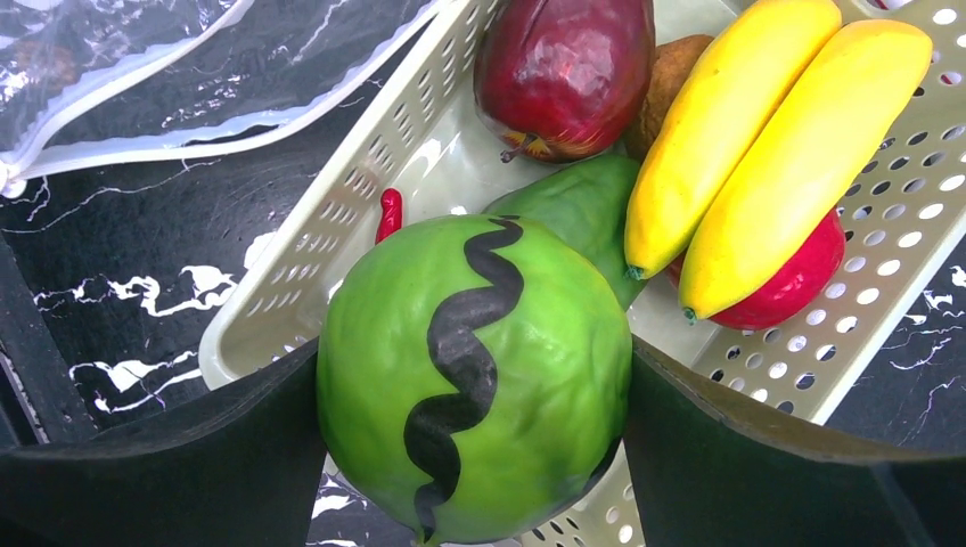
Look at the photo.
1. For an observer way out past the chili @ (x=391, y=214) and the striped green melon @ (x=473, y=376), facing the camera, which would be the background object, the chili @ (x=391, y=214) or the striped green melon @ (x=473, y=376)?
the striped green melon
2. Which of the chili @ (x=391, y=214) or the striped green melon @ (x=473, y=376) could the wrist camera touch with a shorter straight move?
the striped green melon
